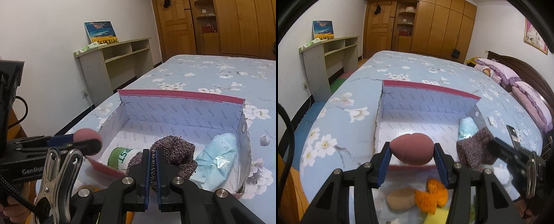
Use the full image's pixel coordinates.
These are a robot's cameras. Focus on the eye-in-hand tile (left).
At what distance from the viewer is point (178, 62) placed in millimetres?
990

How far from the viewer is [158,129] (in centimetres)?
31.8

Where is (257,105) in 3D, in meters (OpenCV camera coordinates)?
(0.349, -0.024, 0.304)

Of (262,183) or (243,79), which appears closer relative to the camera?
(262,183)

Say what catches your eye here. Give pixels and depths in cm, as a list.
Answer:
- box (177,97): 26.9 cm
- pink sponge (83,134): 18.5 cm

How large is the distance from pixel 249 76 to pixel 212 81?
0.25 meters

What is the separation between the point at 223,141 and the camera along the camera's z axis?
8.05 inches

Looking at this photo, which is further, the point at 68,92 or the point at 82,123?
the point at 68,92

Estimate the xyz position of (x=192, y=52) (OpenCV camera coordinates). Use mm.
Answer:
(1227, -1411, 2903)

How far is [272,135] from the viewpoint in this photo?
0.630 ft

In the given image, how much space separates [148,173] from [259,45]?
2.99m

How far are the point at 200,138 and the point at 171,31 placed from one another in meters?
3.39

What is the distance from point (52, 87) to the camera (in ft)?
4.02

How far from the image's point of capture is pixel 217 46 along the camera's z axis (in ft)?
7.35

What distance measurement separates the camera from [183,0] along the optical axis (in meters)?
2.33

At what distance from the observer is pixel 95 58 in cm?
131.7

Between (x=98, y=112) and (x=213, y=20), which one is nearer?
(x=98, y=112)

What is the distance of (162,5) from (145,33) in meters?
1.01
